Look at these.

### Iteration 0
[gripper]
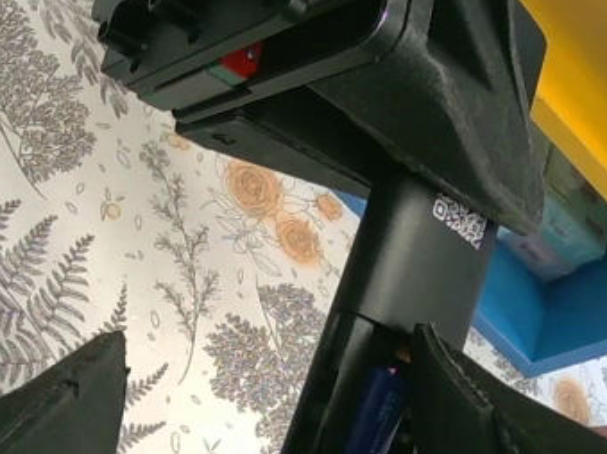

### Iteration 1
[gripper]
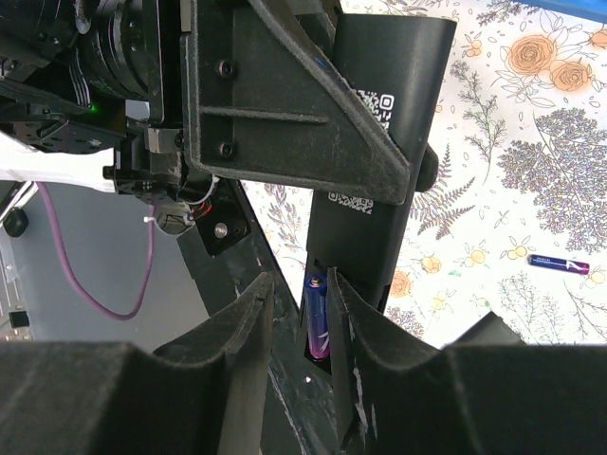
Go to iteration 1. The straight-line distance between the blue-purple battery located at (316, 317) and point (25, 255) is 74.3 centimetres.
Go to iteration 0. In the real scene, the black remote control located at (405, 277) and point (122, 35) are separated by 7.4 centimetres, point to point.

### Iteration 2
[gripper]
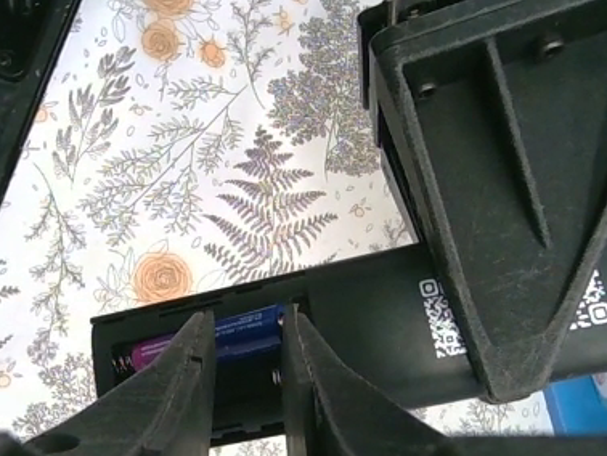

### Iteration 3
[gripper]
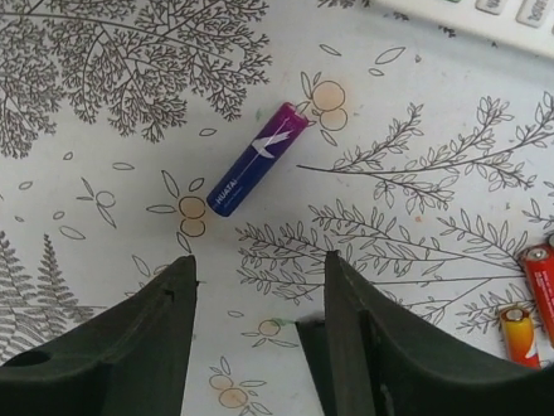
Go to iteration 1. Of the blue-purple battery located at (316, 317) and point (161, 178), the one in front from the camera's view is the blue-purple battery located at (316, 317).
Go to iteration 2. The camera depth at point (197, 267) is 42.9 centimetres.

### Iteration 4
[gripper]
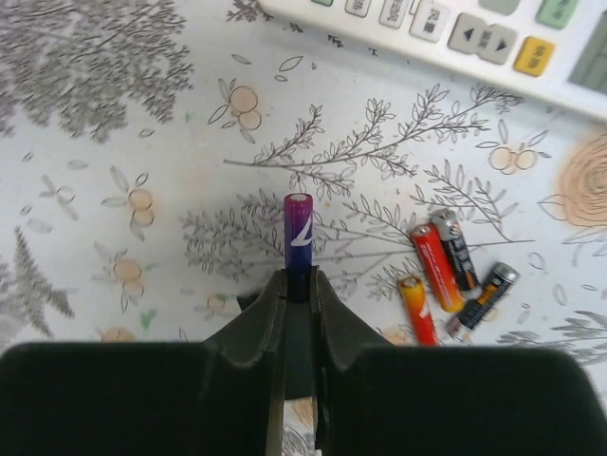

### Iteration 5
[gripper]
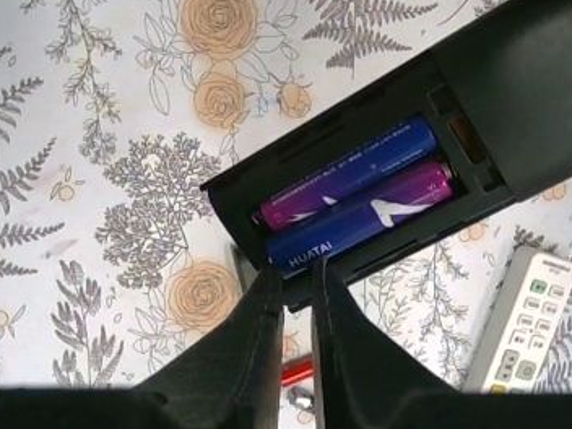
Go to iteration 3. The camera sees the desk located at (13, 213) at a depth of 18.1 centimetres.
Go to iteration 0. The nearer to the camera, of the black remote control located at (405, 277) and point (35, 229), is the black remote control located at (405, 277).
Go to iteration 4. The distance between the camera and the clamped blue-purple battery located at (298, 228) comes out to 13.3 centimetres.
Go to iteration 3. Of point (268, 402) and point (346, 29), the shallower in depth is point (346, 29).
